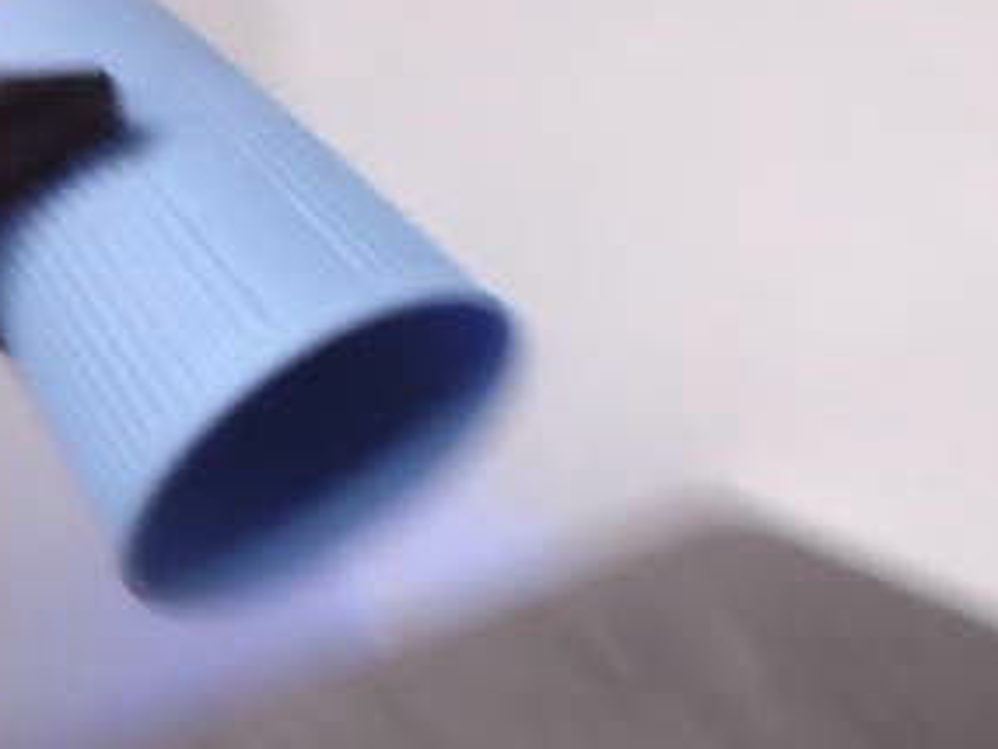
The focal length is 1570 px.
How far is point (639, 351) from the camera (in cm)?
122.4
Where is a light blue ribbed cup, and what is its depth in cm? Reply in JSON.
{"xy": [250, 351], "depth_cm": 27.3}
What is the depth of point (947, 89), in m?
0.93
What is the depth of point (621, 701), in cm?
98.0
